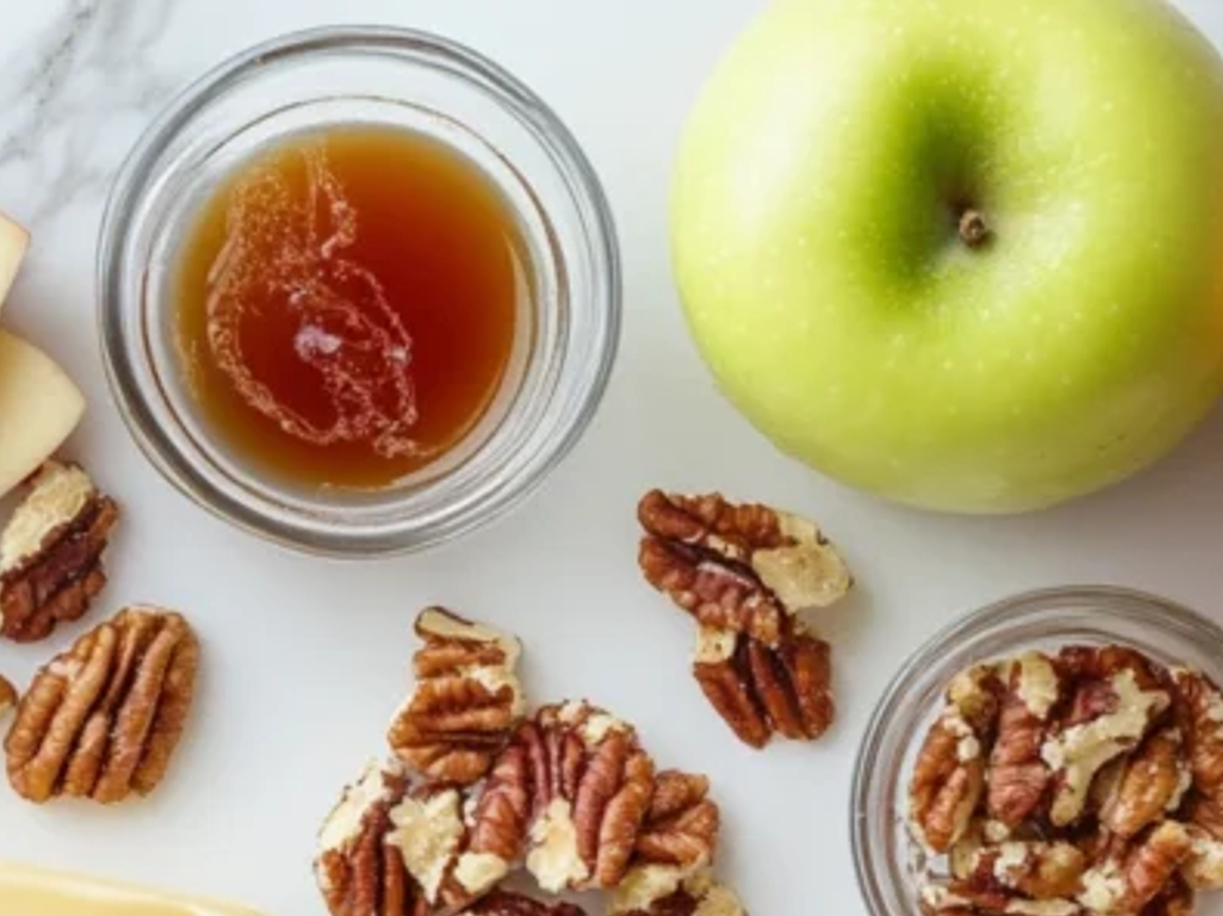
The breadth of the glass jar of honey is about 66 mm.
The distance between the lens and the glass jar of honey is 443 mm.
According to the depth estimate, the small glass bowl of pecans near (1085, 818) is 442 mm from the camera.
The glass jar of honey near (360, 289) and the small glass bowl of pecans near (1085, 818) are 114 mm apart.
